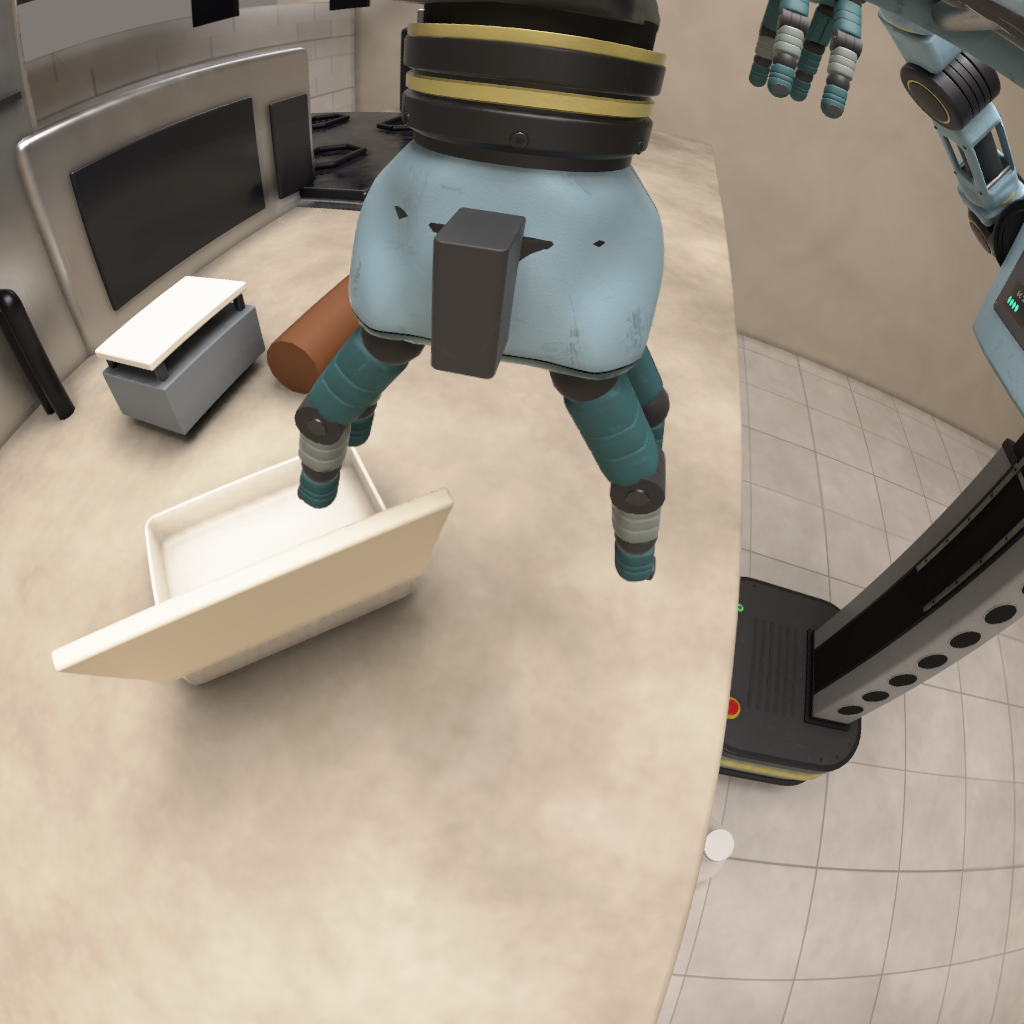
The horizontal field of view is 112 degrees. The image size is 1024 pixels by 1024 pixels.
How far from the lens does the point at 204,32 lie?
95.2 centimetres

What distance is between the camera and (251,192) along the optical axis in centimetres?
58.2

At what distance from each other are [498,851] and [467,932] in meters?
0.05

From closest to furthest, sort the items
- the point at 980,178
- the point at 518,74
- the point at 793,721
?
the point at 518,74
the point at 980,178
the point at 793,721

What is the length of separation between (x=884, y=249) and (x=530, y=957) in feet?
8.52

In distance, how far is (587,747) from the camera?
269 millimetres

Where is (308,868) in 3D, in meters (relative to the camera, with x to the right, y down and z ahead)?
(-0.105, 0.184, 0.213)

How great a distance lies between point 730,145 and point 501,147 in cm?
227.9

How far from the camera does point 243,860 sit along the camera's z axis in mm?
208

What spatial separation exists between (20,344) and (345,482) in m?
0.35

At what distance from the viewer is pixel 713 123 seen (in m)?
1.58

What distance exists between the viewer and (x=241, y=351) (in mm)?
399

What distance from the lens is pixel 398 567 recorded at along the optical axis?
239mm

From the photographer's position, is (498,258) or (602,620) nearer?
(498,258)

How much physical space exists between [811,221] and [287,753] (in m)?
2.47

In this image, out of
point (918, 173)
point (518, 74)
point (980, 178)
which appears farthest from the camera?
point (918, 173)

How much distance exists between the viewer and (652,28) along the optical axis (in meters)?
0.07

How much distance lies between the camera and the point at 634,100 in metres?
0.08

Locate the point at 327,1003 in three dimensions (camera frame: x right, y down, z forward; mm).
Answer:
(-92, 246, 167)

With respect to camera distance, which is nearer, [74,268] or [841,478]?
[74,268]

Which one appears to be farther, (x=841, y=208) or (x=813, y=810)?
(x=841, y=208)

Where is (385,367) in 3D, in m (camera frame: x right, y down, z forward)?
(-0.035, -0.040, 0.140)

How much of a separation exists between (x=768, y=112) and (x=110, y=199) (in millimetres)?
2193
